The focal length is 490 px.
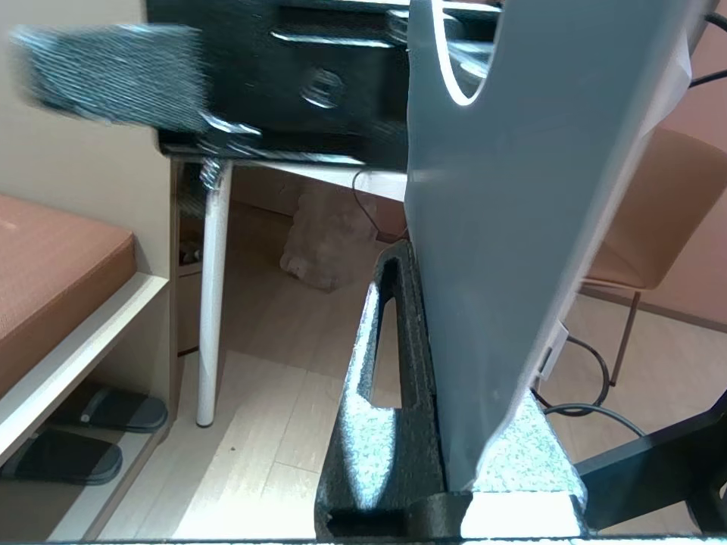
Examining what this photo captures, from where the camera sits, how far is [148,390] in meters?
1.083

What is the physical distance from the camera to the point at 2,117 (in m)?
0.806

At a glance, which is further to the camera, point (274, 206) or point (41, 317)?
point (274, 206)

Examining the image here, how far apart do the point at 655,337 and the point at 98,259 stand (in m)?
1.987

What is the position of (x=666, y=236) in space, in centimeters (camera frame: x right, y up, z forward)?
(79.1, 9.4, 126.6)

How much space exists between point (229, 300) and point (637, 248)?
1.192m

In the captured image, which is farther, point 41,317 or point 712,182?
point 712,182

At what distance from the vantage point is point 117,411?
1.035 metres

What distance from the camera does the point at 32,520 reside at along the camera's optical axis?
2.794 ft

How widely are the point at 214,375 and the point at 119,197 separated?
0.443 meters

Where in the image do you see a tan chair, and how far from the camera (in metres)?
[667, 197], 1.243 metres

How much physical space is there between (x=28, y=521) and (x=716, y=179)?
64.96 inches

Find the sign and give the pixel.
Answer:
[516,228]

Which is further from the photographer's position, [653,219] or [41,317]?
[653,219]

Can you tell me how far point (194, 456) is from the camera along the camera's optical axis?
3.630ft

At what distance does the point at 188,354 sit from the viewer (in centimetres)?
134.8

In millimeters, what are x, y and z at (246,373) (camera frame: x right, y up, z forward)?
(-316, -274, 1335)

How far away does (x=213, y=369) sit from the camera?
1072 millimetres

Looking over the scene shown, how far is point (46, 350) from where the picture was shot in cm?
69.5
